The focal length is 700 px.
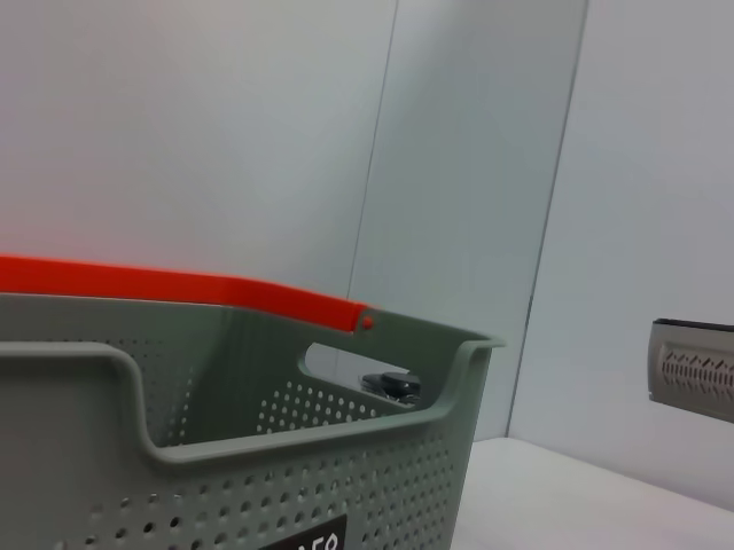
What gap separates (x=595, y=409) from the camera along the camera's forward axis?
3.077 ft

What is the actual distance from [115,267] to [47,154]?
8.6 cm

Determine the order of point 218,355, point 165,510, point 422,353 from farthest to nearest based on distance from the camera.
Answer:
point 218,355 > point 422,353 > point 165,510

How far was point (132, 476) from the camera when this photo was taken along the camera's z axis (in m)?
0.23

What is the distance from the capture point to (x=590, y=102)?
945 mm

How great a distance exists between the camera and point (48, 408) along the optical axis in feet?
0.67

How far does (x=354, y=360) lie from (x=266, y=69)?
1.016 feet

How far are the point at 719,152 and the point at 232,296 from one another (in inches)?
24.99

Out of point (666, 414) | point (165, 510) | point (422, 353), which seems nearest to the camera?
point (165, 510)

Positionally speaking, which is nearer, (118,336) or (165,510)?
(165,510)

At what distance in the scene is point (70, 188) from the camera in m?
0.47

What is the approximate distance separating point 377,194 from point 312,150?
10.1 cm

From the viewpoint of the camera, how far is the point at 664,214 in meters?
0.89

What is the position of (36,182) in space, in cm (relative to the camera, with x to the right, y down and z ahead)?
(-21.0, -6.3, 45.8)

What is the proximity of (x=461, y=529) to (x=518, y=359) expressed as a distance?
1.334 ft

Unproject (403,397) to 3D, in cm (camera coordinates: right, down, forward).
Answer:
(3.8, 10.2, 60.7)

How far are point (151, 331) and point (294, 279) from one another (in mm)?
164

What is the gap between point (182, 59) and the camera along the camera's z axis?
52.0cm

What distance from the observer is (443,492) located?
1.297 ft

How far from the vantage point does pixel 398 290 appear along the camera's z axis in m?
0.76

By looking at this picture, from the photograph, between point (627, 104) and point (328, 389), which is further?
point (627, 104)

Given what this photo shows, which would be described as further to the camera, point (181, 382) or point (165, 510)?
point (181, 382)

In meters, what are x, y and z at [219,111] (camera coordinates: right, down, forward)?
(-0.110, -0.133, 0.551)
